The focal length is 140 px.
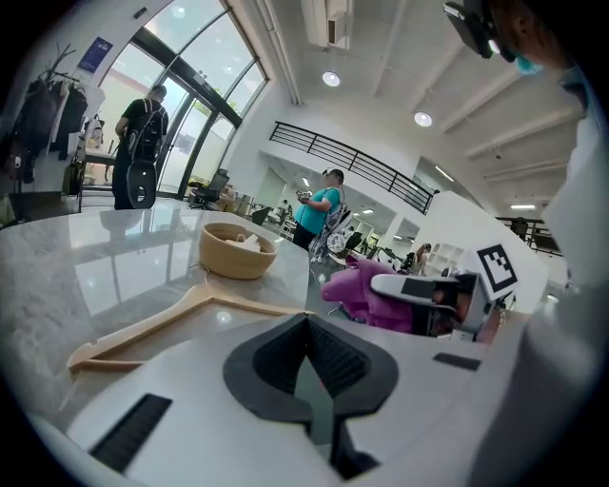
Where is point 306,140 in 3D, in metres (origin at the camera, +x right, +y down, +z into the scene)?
(0.112, -3.672, 4.469)

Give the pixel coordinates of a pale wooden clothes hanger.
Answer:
(180, 314)

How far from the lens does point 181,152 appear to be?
2358 mm

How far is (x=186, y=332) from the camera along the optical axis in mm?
160

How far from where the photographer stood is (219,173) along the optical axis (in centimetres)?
306.1

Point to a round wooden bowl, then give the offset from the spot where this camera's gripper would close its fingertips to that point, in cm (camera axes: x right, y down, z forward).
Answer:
(237, 249), offset (-16.1, -3.9, 20.4)

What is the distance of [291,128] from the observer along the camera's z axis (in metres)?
4.465

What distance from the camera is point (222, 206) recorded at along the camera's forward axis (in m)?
3.378

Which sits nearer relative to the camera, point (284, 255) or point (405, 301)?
point (405, 301)

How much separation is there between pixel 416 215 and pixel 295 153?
469.1 centimetres

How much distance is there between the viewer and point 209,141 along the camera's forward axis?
2.913 metres

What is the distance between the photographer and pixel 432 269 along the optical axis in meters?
2.811

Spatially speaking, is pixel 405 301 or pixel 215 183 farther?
pixel 215 183

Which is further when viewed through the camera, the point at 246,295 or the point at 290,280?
the point at 290,280

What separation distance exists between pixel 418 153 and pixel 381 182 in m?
2.013

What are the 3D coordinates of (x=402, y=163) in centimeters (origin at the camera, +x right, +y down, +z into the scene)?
(345.4, -282.9, 409.0)

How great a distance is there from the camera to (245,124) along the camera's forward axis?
3.387 metres

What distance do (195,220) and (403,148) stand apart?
6242 mm

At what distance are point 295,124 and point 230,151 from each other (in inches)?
105.14
